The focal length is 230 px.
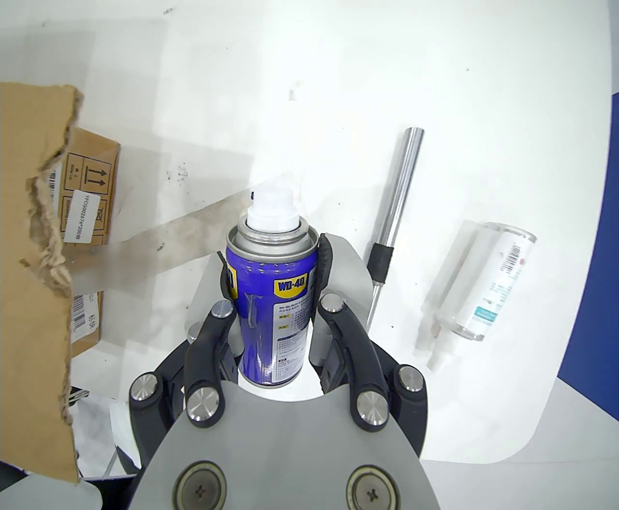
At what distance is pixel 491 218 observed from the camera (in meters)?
0.20

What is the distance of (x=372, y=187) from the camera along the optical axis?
8.41 inches

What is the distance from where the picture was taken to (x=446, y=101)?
0.20 metres

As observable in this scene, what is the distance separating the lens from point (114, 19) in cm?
22.4

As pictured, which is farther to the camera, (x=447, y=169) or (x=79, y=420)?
(x=79, y=420)

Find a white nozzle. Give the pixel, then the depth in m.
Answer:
(273,211), 0.084 m

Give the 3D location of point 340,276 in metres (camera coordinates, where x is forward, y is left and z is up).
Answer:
(0.088, -0.017, -0.011)

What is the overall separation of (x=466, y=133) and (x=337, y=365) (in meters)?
0.23

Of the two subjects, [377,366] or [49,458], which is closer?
[377,366]

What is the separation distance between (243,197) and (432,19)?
0.24 meters

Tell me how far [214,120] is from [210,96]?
24mm

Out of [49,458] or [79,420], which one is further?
[79,420]

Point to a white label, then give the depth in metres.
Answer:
(483,280), 0.176 metres

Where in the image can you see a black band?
[380,262]

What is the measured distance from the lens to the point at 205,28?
0.21 meters

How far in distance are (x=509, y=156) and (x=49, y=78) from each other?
48.8cm

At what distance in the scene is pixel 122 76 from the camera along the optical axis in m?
0.23

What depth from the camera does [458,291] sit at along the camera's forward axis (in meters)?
0.20

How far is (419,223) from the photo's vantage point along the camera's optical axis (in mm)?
212

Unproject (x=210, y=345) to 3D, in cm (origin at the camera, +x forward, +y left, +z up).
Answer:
(7.3, 2.6, -3.0)
